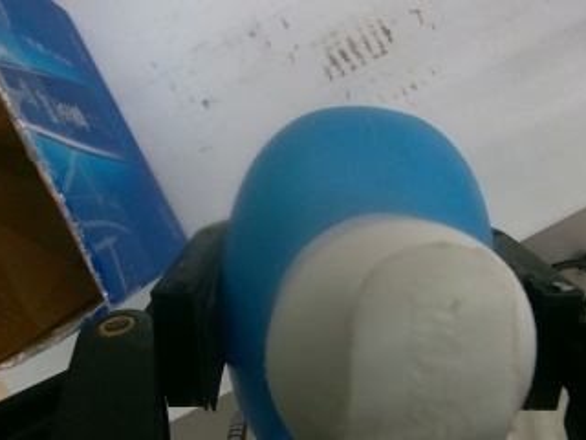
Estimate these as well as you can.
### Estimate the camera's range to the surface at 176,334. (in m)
approximately 0.075 meters

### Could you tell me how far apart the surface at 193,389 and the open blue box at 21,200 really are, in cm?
approximately 33.2 centimeters

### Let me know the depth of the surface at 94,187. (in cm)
approximately 25.4 centimeters

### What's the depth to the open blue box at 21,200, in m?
approximately 0.334 meters

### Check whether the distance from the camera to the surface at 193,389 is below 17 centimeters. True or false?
true

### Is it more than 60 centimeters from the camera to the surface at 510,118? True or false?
false

